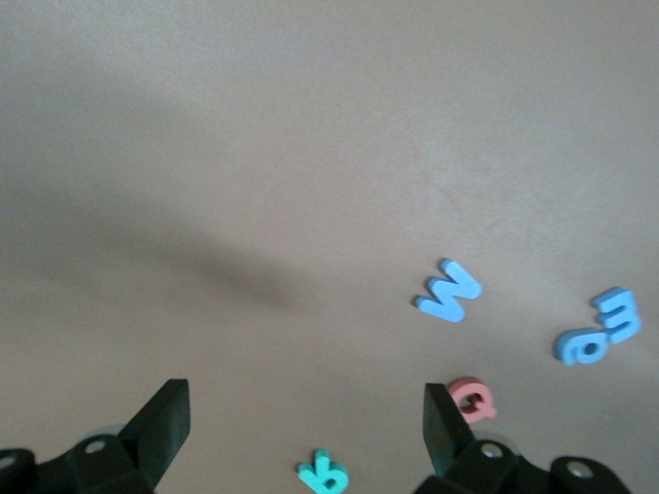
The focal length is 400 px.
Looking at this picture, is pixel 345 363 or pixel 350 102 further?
pixel 345 363

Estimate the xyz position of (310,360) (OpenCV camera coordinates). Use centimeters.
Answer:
(-1.5, 7.4, 26.9)

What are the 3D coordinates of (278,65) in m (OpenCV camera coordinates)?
(-0.030, -0.104, 0.221)

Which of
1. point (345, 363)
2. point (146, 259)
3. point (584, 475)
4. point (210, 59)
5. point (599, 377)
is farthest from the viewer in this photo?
point (599, 377)

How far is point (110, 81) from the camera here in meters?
0.21

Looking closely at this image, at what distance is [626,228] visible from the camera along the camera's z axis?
0.890ft

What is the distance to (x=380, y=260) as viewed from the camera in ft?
0.84

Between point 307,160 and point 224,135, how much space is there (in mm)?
49

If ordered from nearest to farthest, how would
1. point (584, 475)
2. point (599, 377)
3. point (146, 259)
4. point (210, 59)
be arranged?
1. point (584, 475)
2. point (210, 59)
3. point (146, 259)
4. point (599, 377)

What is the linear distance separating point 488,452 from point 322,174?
174 millimetres

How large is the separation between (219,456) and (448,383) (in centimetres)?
17.0

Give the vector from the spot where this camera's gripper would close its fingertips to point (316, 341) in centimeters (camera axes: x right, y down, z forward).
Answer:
(0.0, -0.2, 10.2)

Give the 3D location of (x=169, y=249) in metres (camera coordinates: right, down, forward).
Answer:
(-0.098, -0.001, 0.240)

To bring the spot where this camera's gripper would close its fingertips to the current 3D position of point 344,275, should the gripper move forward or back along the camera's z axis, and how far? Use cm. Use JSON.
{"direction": "forward", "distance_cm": 9.3}

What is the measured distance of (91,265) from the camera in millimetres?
237

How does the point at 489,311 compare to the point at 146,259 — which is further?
the point at 489,311

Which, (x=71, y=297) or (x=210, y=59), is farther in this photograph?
(x=71, y=297)

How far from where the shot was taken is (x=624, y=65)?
243mm

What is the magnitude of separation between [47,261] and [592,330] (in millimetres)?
363

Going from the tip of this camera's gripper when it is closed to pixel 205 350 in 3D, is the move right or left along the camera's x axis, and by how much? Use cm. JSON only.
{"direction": "left", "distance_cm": 7.2}

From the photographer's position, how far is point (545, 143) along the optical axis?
0.820 feet

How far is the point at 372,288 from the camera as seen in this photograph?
0.26 m

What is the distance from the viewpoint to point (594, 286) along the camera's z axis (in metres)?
0.28

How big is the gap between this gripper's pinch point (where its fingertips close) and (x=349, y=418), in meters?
0.13

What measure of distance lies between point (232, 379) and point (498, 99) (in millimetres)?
245

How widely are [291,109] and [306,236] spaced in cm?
7.5

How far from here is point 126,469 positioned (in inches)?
3.62
